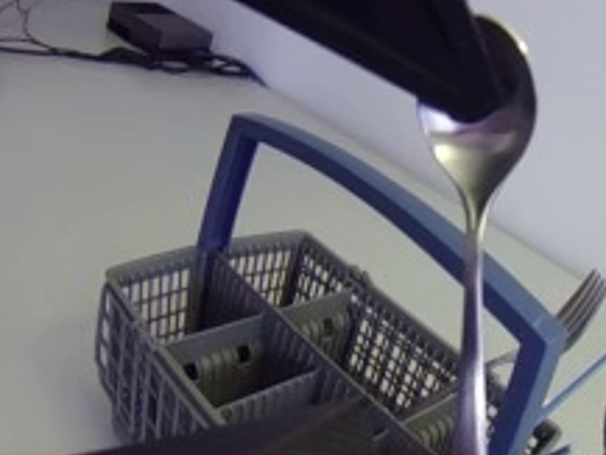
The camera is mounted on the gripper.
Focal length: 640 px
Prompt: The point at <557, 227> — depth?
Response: 29.9 in.

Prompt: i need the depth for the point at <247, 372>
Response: 14.0 in.

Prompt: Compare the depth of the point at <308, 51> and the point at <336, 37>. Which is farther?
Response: The point at <308, 51>.

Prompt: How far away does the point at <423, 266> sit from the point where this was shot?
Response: 26.5 in.

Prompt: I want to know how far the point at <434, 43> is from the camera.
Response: 4.9 in.

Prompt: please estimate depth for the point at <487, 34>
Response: 5.1 in.

